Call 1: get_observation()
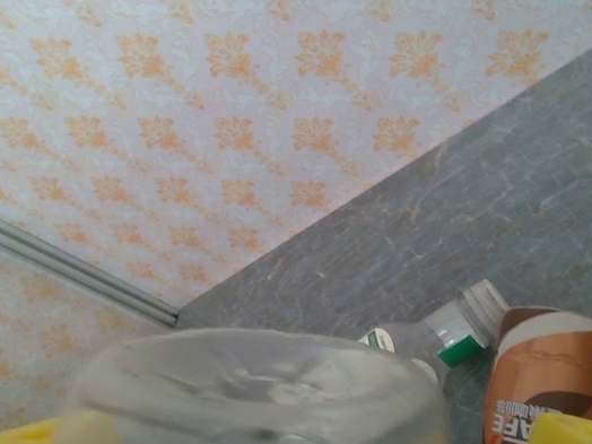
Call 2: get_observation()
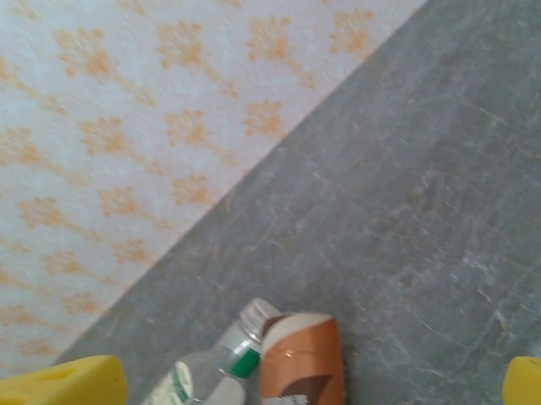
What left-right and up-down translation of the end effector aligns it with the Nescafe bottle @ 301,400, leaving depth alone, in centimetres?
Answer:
left: 1 centimeter and down: 13 centimeters
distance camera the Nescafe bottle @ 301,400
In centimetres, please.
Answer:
24 centimeters
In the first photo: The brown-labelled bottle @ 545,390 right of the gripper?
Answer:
yep
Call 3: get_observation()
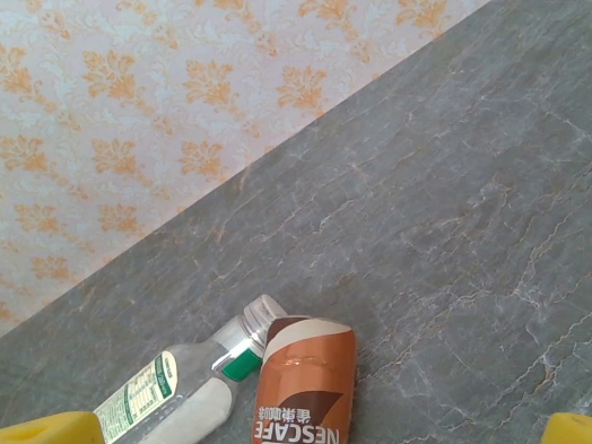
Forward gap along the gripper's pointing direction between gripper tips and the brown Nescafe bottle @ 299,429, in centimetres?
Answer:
11 centimeters
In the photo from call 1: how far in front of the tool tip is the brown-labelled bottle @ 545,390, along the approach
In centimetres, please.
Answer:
11 centimeters
